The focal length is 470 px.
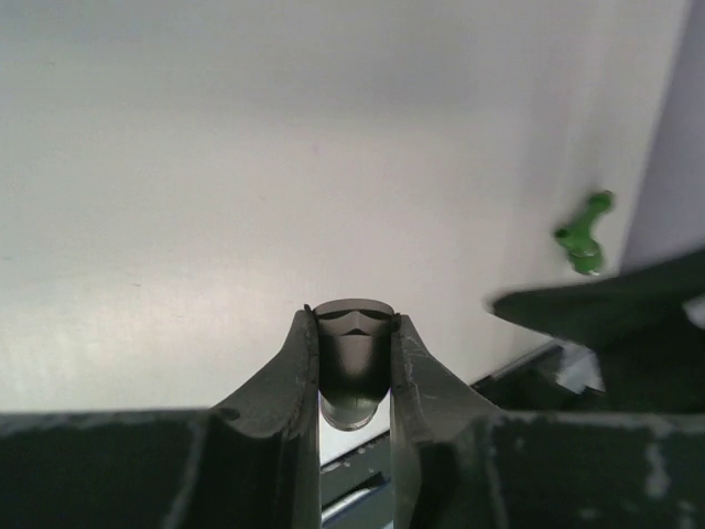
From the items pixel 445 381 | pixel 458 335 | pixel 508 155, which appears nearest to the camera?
pixel 445 381

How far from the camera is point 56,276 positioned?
22.4 centimetres

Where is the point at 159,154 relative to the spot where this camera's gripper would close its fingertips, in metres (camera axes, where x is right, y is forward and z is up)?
(-0.098, 0.086, 0.072)

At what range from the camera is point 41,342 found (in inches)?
8.99

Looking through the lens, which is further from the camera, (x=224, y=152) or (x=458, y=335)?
(x=458, y=335)

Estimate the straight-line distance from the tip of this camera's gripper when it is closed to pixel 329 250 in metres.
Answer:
0.181

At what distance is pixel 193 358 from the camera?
285mm

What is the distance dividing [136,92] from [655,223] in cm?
74.0

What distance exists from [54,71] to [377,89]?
7.16 inches

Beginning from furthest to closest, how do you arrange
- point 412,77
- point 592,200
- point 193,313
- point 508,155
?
point 592,200
point 508,155
point 412,77
point 193,313

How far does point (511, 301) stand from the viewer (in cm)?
20.6

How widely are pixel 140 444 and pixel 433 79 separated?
347 millimetres

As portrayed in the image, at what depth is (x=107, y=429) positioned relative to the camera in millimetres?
34

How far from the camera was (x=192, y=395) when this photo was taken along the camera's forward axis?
0.292 metres

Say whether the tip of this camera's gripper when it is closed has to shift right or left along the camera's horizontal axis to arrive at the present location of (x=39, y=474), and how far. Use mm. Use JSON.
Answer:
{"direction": "left", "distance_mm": 24}

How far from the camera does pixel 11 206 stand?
204mm

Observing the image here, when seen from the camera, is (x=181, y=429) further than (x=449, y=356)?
No

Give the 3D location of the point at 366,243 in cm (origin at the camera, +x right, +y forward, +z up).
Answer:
(1.0, 34.8, 1.6)

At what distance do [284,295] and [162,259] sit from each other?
8.6cm

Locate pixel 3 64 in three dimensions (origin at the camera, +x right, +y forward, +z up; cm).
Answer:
(-13.7, 18.9, 7.9)

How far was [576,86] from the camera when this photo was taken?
46.8 centimetres

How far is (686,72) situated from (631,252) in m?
0.267

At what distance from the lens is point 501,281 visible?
0.494 meters

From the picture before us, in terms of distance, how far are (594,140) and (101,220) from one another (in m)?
0.512

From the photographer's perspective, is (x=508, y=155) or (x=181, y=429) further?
(x=508, y=155)

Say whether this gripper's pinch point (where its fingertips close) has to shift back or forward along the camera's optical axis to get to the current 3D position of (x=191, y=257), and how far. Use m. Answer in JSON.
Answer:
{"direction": "forward", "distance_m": 0.115}

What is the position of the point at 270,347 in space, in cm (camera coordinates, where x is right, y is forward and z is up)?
(-5.5, 32.1, -5.6)
